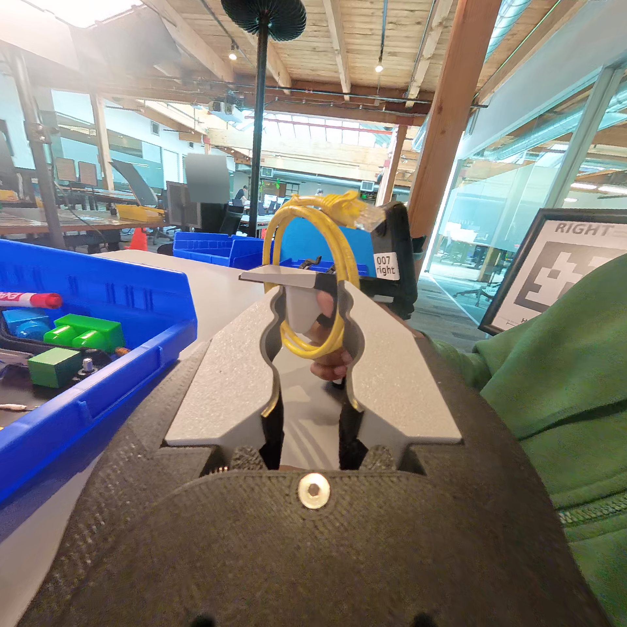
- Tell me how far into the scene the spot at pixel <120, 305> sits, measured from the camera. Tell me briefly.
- Roughly 0.304 m from the viewpoint.
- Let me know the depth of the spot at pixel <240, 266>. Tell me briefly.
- Looks like 0.782 m.
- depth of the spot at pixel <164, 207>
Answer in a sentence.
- The camera is 2.907 m from the spot at pixel <164, 207>.
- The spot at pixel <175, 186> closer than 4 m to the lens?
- Yes
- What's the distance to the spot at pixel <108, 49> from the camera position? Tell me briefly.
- Estimated at 0.547 m.
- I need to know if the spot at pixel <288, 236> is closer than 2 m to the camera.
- Yes
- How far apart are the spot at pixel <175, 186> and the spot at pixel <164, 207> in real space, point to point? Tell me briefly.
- About 1.182 m.
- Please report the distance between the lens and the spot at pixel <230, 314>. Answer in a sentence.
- I'd estimate 0.452 m.
